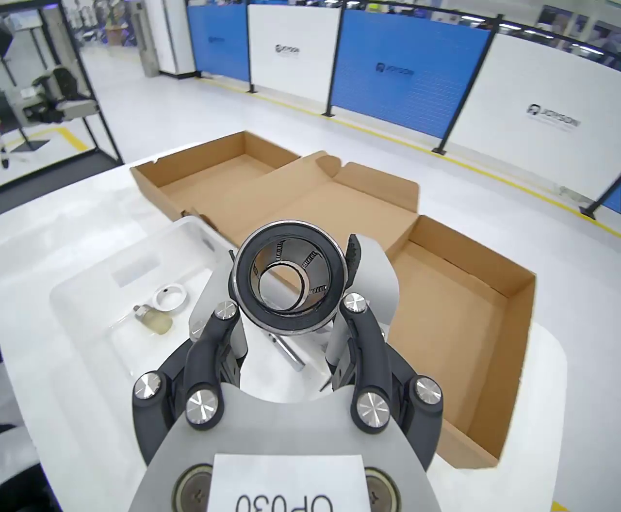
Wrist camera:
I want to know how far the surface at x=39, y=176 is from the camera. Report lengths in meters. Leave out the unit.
1.218
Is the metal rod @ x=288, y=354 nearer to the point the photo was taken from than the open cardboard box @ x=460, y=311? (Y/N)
Y
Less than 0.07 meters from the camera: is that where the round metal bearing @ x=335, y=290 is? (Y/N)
N
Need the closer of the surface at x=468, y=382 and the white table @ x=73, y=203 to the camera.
surface at x=468, y=382
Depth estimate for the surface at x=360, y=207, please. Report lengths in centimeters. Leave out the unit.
46.0
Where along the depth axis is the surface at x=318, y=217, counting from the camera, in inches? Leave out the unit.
17.2
